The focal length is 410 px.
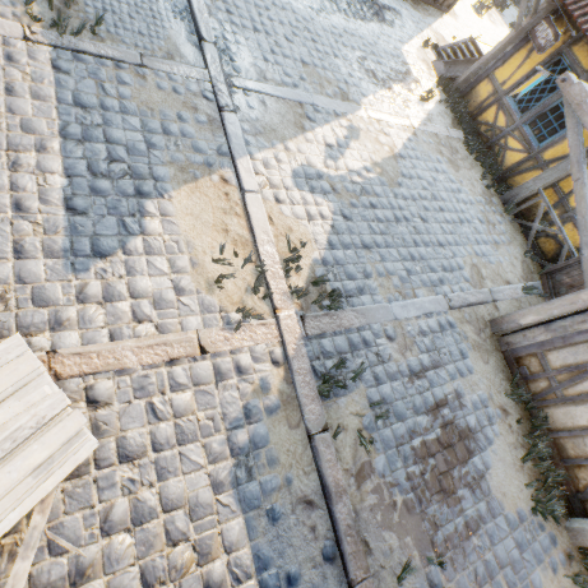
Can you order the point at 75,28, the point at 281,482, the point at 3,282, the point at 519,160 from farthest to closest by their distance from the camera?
the point at 519,160 → the point at 75,28 → the point at 281,482 → the point at 3,282

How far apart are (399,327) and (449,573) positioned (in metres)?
2.96

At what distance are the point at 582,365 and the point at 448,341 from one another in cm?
190

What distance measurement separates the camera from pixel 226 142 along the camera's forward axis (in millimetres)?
5712

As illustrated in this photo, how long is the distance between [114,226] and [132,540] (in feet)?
9.73

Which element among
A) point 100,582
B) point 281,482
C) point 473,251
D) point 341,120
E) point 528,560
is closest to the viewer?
point 100,582

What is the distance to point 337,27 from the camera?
8859mm

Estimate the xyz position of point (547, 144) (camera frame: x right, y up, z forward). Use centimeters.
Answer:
(566, 339, 920)

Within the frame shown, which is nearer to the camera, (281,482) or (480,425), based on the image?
(281,482)

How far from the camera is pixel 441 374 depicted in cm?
644

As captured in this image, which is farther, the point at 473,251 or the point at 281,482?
the point at 473,251

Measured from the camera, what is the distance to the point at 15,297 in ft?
11.8

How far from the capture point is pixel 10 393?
3314 mm

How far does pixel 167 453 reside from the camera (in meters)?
3.92

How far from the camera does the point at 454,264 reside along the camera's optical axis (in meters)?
7.77

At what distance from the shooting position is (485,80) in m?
10.1

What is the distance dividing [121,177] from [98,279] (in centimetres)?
133

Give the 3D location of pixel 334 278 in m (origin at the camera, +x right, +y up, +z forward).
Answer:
(0.57, 0.25, 5.93)

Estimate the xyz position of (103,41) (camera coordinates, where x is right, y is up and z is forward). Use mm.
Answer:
(-2630, 3497, 5167)

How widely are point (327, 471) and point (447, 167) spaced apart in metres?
7.15

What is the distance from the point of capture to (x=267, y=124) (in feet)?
20.8

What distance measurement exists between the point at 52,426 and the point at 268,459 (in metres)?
2.11
